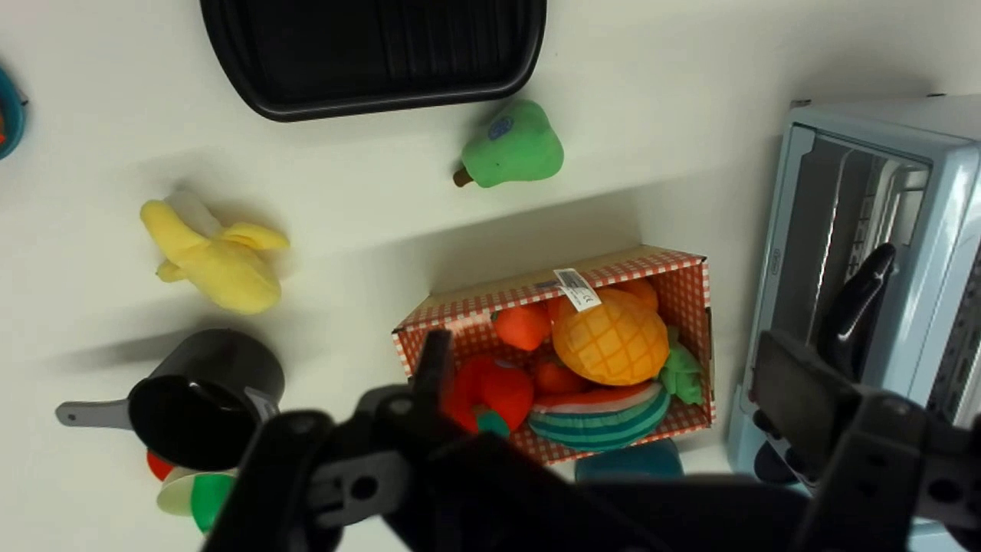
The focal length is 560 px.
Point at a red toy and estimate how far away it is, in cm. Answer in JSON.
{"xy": [492, 386], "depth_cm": 52.5}
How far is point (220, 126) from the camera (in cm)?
47.2
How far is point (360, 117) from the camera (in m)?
0.483
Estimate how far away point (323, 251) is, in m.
0.529
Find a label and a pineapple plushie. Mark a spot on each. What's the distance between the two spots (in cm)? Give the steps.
Label: at (573, 284), depth ≈ 44.3 cm
Pineapple plushie: at (608, 338), depth ≈ 44.6 cm
Offset in the image plane ≈ 5.1 cm
Depth offset = 44.6 − 44.3 = 0.3 cm
Straight-line distance = √(offset in the image plane² + depth offset²) = √(5.1² + 0.3²) = 5.1 cm
